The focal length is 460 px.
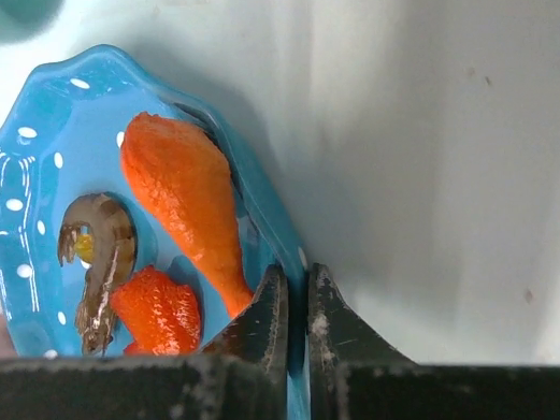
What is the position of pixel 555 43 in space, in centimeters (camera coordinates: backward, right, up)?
(-10.2, 6.2, 3.8)

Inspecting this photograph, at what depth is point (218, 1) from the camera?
162 millimetres

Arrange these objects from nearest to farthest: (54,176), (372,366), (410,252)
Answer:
(372,366), (410,252), (54,176)

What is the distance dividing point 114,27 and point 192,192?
0.344ft

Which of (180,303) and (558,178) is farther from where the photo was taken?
(180,303)

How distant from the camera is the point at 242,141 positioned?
0.524 ft

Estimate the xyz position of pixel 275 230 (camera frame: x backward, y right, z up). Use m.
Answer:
(-0.141, -0.001, -0.006)

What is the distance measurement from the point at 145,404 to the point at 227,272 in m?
0.11

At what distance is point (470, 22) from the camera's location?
0.369 feet

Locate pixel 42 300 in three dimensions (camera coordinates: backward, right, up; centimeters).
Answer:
(-24.2, -12.2, -4.7)

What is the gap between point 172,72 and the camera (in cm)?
18.2

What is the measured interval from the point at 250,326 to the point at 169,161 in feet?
0.22

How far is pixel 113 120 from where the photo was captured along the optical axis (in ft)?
0.63

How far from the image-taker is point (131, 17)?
0.19m

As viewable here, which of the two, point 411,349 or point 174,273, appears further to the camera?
point 174,273

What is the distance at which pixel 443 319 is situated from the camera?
5.03 inches

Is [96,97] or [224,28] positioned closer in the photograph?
[224,28]

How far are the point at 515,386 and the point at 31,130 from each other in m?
0.23

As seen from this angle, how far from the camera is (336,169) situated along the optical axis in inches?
5.61

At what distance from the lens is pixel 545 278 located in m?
0.11

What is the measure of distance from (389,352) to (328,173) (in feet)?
0.24

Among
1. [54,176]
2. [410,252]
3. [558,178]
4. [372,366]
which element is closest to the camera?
[372,366]

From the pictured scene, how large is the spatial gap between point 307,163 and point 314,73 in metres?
0.03
